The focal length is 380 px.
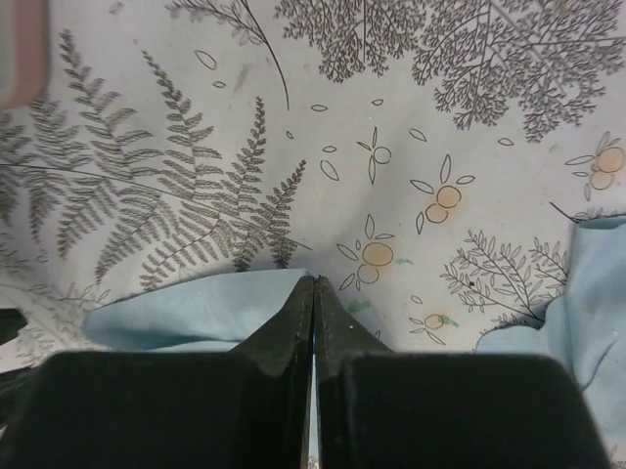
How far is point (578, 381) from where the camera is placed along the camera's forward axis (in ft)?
0.558

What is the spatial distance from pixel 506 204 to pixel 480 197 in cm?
1.1

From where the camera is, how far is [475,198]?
0.151 metres

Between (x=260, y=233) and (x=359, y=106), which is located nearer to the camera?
(x=359, y=106)

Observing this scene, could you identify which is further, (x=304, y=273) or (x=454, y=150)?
(x=304, y=273)

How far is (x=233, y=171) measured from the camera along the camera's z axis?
0.151 meters

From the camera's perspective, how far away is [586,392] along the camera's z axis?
0.168 m

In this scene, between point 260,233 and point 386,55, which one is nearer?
point 386,55

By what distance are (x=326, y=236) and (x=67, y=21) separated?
4.80 inches

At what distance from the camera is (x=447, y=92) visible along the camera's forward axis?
137 millimetres

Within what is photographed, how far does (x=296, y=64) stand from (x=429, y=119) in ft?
0.171

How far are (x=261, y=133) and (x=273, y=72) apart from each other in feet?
0.072

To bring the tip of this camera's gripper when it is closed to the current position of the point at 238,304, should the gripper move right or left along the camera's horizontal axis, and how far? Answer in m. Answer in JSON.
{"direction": "left", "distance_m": 0.034}

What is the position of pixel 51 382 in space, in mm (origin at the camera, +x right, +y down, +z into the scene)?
(-22, 12, 32)

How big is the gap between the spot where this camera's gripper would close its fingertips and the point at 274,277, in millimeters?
25

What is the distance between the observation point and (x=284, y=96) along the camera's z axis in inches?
5.50

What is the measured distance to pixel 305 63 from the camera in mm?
135

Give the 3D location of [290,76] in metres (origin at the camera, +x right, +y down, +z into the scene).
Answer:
(-0.009, -0.058, 0.137)

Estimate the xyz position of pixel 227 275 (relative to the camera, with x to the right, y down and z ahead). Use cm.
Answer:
(-3.9, 1.6, 16.9)

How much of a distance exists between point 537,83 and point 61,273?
0.690 ft

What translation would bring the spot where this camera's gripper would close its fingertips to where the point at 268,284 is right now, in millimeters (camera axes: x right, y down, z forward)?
(-19, 1, 19)

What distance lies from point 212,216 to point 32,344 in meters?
0.120

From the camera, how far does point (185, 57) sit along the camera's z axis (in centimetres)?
13.6

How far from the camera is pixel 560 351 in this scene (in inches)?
6.67

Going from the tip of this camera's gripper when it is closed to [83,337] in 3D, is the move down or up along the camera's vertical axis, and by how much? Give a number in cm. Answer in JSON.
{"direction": "down", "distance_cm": 2.9}
